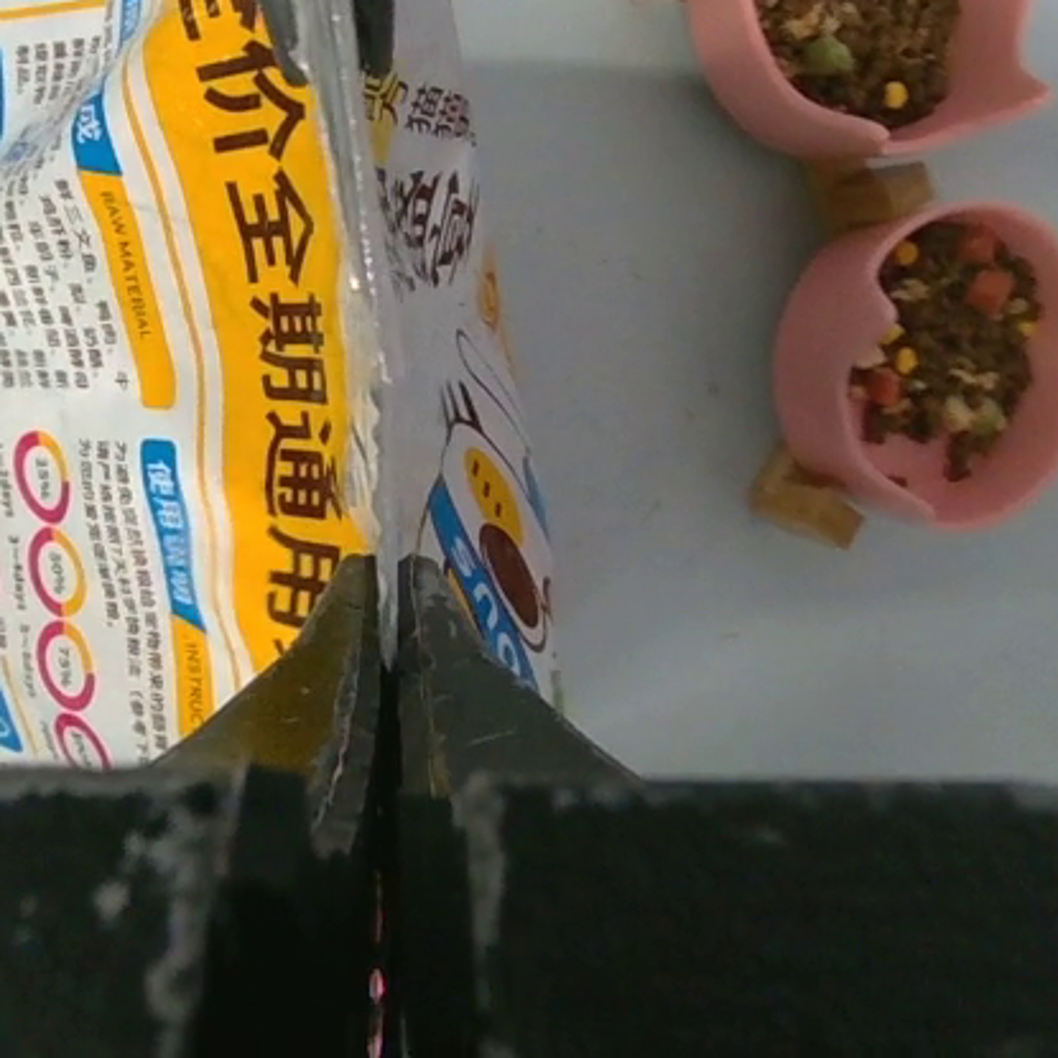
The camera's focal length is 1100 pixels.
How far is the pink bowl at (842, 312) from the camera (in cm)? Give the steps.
Real size ~ 12.5 cm
Edges: (938, 207), (938, 526)
Apparent size = 526 - 207 = 319 px
Distance = focal length * real size / apparent size = 1100 * 12.5 / 319 = 43.1 cm
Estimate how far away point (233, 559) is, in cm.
18.2
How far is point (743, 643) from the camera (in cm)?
47.0
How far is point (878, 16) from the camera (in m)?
0.404
